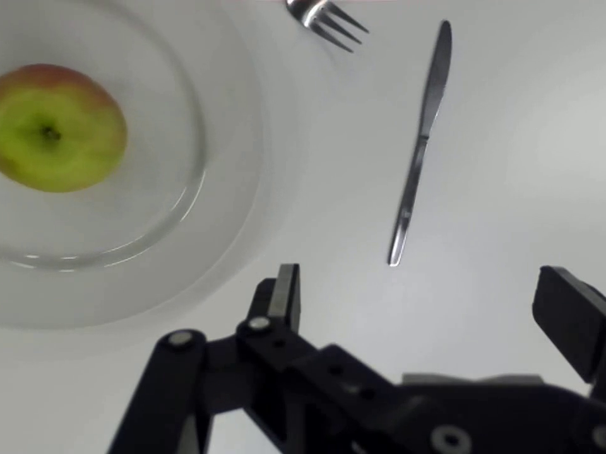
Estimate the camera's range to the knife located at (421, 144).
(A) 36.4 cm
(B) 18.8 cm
A
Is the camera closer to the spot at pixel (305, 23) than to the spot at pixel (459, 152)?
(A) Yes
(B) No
A
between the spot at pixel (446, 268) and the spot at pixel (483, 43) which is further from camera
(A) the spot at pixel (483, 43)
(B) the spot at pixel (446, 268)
B
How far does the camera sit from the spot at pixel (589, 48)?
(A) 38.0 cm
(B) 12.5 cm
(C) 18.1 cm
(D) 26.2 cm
A
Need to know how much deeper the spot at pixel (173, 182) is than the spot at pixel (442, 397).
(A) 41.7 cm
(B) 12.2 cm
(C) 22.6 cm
C
